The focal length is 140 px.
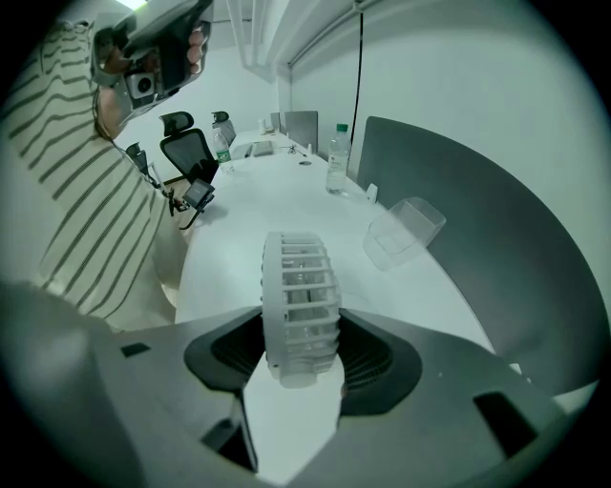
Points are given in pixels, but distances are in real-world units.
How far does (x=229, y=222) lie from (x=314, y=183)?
1.132 ft

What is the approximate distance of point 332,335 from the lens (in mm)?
92

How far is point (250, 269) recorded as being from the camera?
285 millimetres

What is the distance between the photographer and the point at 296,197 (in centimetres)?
46.9

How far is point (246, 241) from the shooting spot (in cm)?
33.6

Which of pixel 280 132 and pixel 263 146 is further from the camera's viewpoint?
pixel 280 132

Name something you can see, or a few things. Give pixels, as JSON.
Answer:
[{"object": "white slatted plastic fan", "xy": [298, 285]}]

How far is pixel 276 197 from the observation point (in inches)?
18.59

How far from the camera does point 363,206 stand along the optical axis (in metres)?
0.434

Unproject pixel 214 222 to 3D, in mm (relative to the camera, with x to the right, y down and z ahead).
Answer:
(-271, -54, 389)

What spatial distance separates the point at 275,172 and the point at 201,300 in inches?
22.85

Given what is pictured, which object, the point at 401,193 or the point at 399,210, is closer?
the point at 399,210

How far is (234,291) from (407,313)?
32.5cm

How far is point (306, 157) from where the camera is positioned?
2.515 feet

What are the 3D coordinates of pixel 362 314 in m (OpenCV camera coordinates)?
(0.041, 0.052, 0.092)

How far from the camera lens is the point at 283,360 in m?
0.082

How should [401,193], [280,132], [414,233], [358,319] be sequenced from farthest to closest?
[280,132], [401,193], [414,233], [358,319]

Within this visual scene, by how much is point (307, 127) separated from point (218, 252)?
868mm
